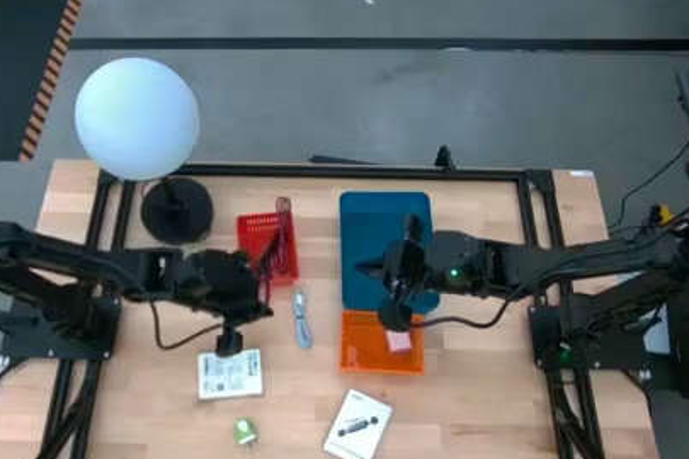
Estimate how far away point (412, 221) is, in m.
0.862
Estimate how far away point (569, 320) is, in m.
0.918
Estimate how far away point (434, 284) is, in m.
0.816
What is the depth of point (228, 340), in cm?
86.1
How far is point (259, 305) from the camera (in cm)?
94.1
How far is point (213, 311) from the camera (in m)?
0.881
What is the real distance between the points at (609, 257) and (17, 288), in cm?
83.5
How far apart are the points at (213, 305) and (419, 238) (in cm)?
34.8
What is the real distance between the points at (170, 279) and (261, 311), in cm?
19.2
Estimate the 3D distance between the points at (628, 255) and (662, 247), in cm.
3.9
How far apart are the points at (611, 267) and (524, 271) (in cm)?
10.7
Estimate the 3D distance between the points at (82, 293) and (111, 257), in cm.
18.8
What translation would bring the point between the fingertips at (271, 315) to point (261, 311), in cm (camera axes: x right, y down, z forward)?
-1.5, -0.9, -2.8
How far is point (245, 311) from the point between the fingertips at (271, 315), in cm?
7.5
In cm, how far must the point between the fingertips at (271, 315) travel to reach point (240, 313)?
8.5
